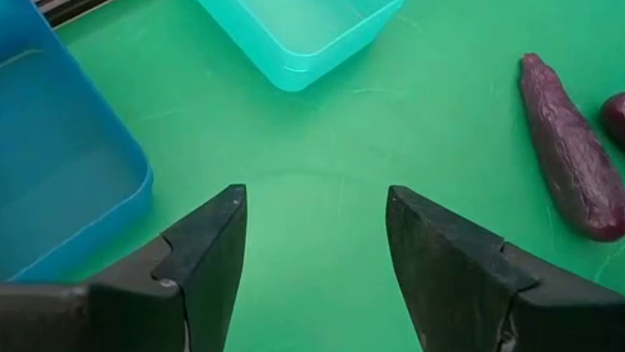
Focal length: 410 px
Operator: Compared with the left side of the image, does the right side show more or less of the eggplant at x=583, y=179?
Robot: more
Operator: Which side edge of the image, left or right, would the eggplant at x=583, y=179 reach first if pushed sideways along the shortest route out?
Robot: right
